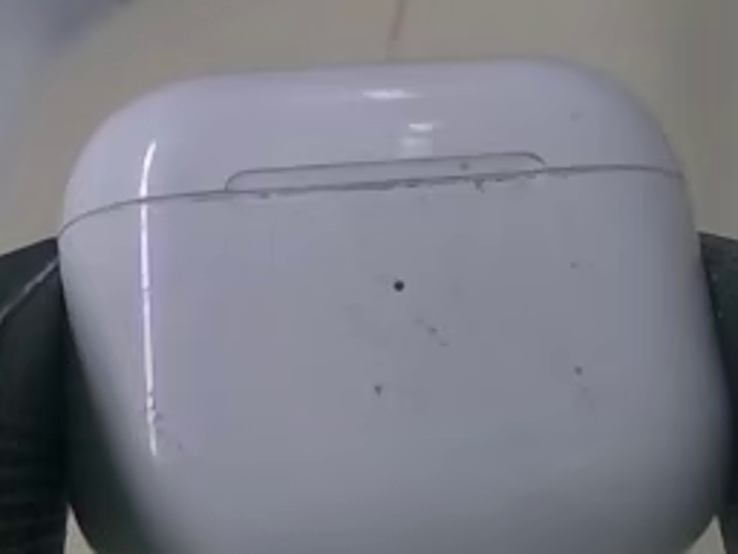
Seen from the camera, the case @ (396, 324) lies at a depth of 0.083 m.
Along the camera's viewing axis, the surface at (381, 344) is 0.082 m out.
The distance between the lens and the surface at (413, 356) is 0.083 m.
